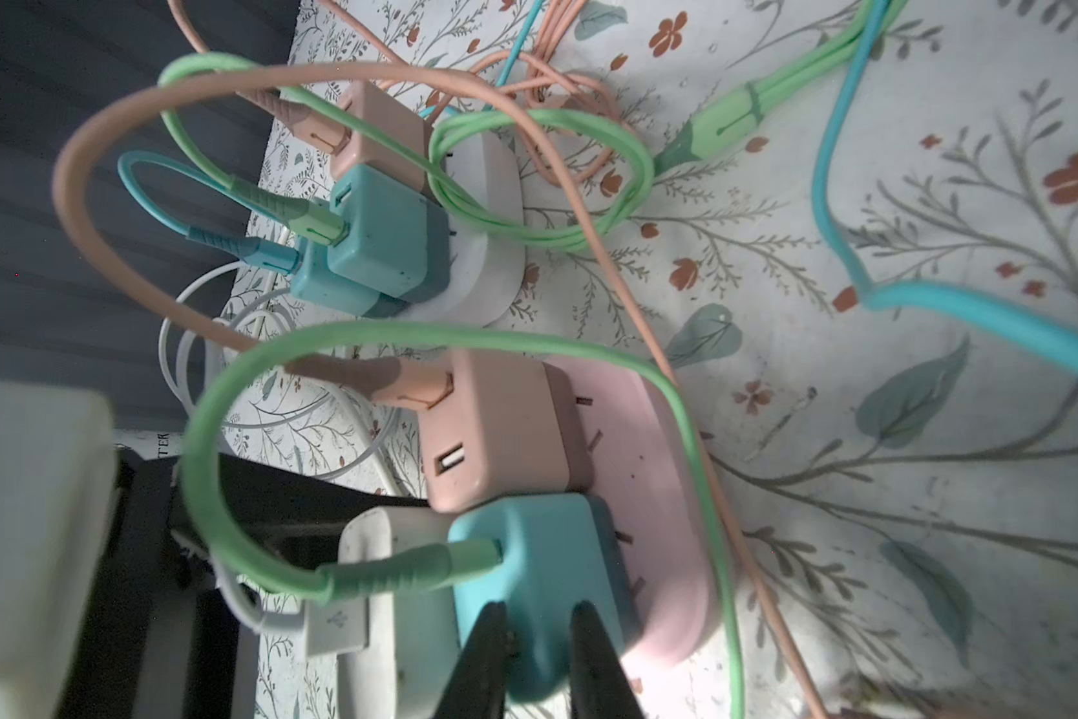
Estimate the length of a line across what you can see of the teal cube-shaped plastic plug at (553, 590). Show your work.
True span: about 4.6 cm
Opposite edges: (457, 617), (625, 571)
Apparent span = sqrt((625 - 457)^2 + (617 - 571)^2) = 174 px
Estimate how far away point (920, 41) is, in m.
0.13
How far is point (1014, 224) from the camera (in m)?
0.11
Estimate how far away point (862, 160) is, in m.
0.13
